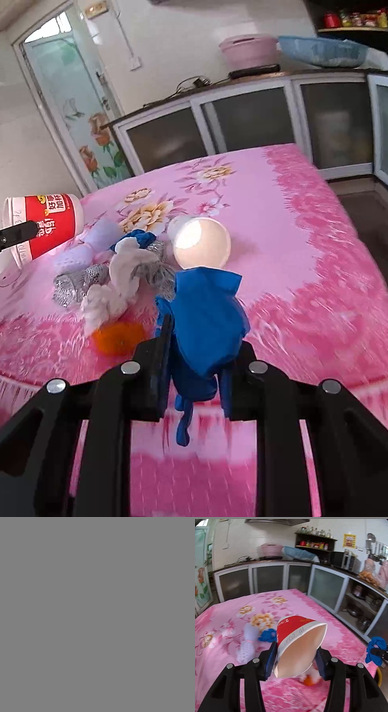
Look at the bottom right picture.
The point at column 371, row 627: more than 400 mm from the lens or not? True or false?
true
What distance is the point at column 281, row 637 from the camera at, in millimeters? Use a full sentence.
Along the camera's viewing axis, the point at column 281, row 637 is 99 mm out.
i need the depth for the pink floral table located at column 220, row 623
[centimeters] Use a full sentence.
The distance between the lens and the pink floral table located at column 220, row 623 is 32.8 cm.
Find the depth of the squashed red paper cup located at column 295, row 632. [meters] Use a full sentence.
The distance between the lens and the squashed red paper cup located at column 295, row 632 is 0.091 m.
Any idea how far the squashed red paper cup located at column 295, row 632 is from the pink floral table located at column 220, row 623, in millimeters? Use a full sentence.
The distance separating the squashed red paper cup located at column 295, row 632 and the pink floral table located at column 220, row 623 is roughly 407 mm.
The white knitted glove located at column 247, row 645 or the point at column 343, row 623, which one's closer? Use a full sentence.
Comparing the point at column 343, row 623 and the white knitted glove located at column 247, row 645, the smaller distance from the camera belongs to the white knitted glove located at column 247, row 645.
